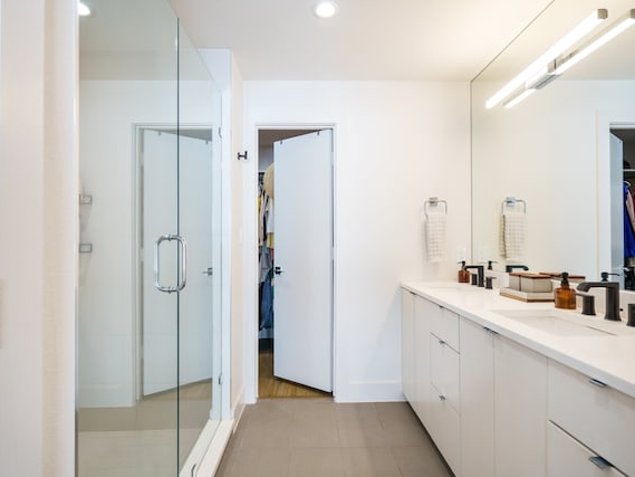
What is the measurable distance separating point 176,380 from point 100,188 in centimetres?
99

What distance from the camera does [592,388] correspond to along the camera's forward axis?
82 cm

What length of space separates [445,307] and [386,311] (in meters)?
0.86

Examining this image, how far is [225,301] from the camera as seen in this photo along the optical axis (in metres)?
2.15

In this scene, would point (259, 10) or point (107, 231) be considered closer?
point (107, 231)

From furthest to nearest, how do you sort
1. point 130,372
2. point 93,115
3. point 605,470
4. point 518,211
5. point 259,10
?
point 518,211 > point 259,10 > point 130,372 > point 93,115 > point 605,470

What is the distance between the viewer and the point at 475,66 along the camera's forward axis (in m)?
2.33

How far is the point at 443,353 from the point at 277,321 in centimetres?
155

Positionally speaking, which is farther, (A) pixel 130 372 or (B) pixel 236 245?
(B) pixel 236 245

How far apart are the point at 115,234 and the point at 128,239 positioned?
0.29ft

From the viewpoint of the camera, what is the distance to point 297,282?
278 cm

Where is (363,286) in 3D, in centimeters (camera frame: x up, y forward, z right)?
(-37, 252, 36)

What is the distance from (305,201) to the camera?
9.07 feet

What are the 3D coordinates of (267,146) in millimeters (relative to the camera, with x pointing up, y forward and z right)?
(1074, 3846, -588)

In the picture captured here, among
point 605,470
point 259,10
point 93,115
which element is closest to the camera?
point 605,470

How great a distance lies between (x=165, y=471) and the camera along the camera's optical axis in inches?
54.7

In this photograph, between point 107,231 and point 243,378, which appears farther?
point 243,378

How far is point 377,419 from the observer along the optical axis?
2.23 m

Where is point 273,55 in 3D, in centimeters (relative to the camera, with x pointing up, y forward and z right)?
(123, 220, -29)

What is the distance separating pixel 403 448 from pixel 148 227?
1.83m

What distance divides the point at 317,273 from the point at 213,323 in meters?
0.94

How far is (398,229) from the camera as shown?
2.54 meters

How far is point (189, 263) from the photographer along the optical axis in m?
1.68
